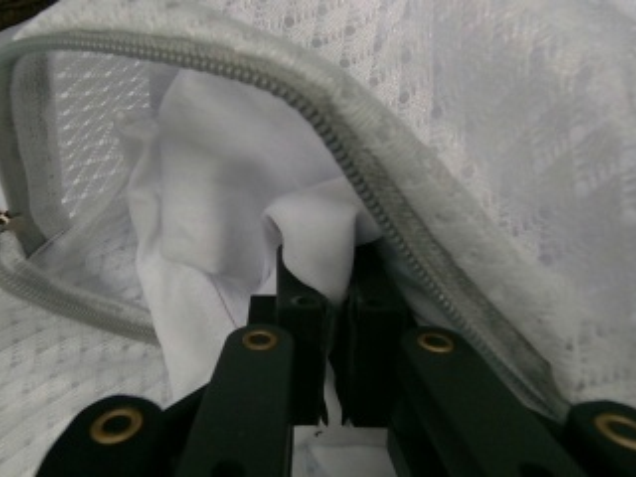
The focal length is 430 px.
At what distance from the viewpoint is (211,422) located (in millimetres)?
52

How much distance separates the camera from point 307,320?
0.077 metres

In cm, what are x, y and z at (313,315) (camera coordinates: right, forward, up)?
(-0.1, 7.7, -1.4)

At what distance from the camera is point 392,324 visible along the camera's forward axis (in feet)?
0.245

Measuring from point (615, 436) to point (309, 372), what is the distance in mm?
44

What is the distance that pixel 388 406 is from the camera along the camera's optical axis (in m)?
0.077

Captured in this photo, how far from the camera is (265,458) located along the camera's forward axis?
0.047 m

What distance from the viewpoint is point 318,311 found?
0.253 ft

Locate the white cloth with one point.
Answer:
(195,229)

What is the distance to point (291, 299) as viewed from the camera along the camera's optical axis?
79mm

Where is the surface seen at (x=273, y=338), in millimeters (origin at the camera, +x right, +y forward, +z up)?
(-7, 70, -16)

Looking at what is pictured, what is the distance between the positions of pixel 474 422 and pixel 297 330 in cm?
3.2

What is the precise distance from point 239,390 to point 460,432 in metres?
0.028

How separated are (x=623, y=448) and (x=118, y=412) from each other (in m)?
0.063

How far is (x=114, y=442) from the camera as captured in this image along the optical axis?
5.0 centimetres
